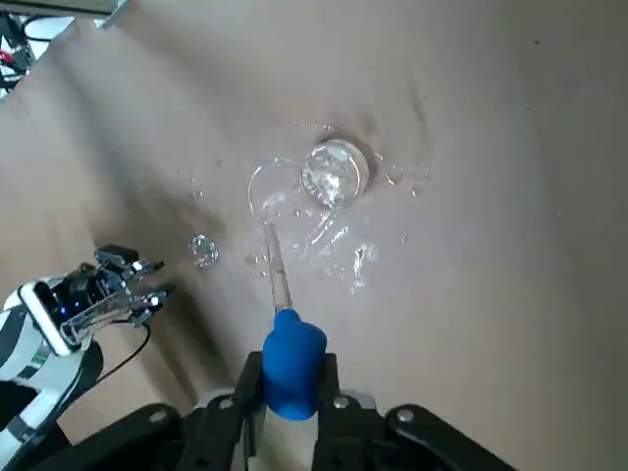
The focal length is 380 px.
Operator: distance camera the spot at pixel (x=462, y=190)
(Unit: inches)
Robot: 16.0 in
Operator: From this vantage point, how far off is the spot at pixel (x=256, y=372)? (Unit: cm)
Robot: 13.4 cm
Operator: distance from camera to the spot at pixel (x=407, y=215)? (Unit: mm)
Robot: 447 mm
